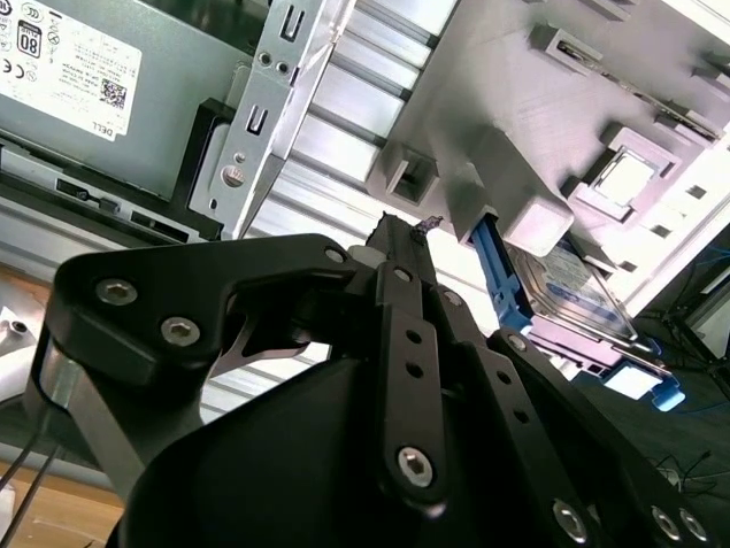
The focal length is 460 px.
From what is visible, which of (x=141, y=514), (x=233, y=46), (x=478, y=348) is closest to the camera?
(x=141, y=514)

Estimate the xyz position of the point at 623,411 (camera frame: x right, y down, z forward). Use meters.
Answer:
(0.929, 0.496, 1.622)

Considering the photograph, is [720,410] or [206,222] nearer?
[206,222]

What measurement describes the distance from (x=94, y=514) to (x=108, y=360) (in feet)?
3.342

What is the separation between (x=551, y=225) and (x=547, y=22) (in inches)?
6.40

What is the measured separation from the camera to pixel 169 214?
0.205 metres

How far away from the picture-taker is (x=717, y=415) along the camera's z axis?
5.301 feet

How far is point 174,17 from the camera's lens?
17.1 centimetres

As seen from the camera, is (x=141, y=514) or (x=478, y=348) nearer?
(x=141, y=514)

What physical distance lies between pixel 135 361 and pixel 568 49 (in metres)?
0.315

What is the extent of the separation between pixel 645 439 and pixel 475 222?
1.799 m

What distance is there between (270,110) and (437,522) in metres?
0.155

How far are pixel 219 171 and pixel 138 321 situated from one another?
130 millimetres

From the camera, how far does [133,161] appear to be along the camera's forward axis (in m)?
0.201

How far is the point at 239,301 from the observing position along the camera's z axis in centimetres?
9.3

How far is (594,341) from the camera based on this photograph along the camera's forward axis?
25.2 cm

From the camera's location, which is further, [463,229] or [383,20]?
[463,229]

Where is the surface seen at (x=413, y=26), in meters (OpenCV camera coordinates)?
(0.033, -0.169, 0.308)

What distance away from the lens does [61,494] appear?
823mm

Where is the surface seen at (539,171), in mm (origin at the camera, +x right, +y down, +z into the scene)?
(136, -79, 352)

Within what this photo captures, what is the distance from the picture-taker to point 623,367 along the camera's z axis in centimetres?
25.7

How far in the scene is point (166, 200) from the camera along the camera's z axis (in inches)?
8.23

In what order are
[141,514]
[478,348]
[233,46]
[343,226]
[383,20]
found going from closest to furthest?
[141,514] → [478,348] → [233,46] → [383,20] → [343,226]
